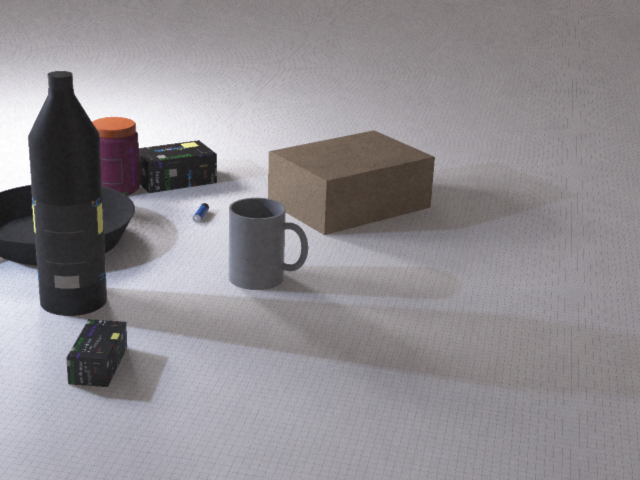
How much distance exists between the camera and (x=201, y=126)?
2.130 meters

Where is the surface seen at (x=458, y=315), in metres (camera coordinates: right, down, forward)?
(0.186, 0.102, 1.435)

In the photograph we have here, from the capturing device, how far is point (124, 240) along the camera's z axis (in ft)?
5.294

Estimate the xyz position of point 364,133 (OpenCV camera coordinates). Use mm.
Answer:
(77, -184, 1842)

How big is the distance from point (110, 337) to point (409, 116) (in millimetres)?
1136

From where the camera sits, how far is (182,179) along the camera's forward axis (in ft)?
5.944

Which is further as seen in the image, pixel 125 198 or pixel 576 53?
pixel 576 53

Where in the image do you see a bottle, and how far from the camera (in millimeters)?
(67, 203), 1327 millimeters

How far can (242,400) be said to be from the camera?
4.012 feet

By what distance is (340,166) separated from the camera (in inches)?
66.37

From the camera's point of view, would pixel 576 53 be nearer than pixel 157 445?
No

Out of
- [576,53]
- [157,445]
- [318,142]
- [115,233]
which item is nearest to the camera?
[157,445]

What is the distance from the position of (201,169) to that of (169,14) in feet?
4.436

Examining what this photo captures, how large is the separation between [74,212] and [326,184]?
0.434m

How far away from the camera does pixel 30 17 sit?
2.943 m

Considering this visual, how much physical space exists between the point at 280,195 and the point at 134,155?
0.825 feet

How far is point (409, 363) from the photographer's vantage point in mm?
1314

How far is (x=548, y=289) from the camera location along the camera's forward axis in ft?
4.982

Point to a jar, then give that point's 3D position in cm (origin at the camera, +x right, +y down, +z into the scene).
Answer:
(119, 153), at (-32.6, -14.1, 173.7)
